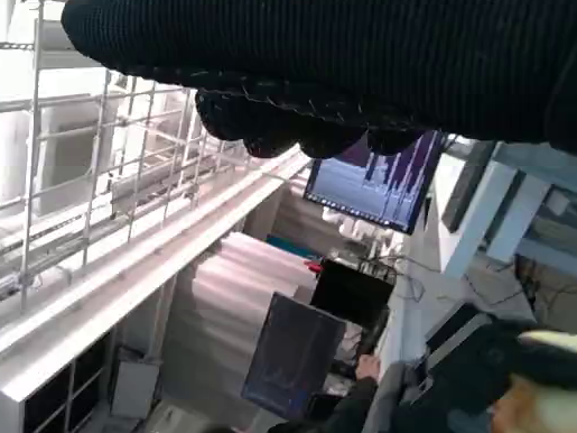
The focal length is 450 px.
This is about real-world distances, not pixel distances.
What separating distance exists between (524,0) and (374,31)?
0.056ft

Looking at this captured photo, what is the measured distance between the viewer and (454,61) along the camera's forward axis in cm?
5.6

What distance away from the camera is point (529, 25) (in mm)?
51

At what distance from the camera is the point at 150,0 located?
7.0cm

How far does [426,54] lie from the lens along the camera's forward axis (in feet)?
0.185

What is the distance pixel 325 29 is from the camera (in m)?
0.060

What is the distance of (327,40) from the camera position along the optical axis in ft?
0.198

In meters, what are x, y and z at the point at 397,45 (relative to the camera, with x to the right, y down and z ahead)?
(0.014, -0.022, 0.057)

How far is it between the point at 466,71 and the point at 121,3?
2.19 inches

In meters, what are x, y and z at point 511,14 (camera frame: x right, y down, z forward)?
(0.026, -0.023, 0.052)

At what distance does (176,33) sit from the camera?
7.0cm

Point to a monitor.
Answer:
[378,181]

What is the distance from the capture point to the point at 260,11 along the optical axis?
6.2 cm
